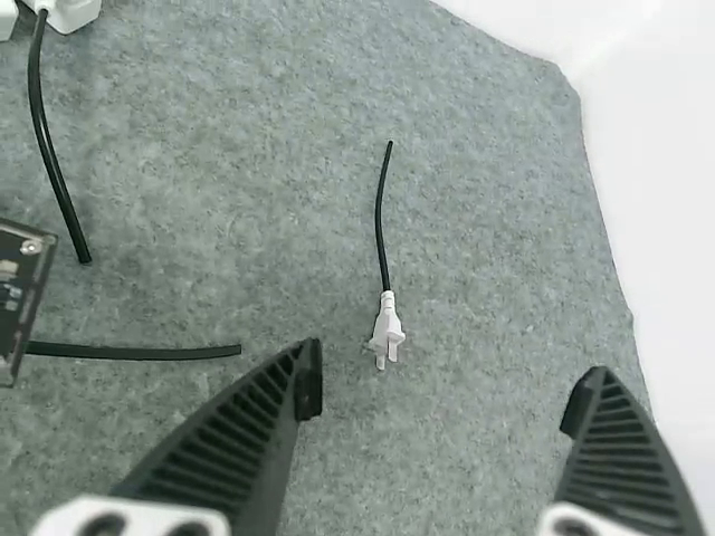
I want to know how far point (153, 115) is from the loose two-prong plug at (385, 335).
18.9 centimetres
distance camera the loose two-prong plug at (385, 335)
31.6 centimetres
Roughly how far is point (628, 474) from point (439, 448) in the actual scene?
25.0 centimetres
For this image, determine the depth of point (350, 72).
39.4 centimetres
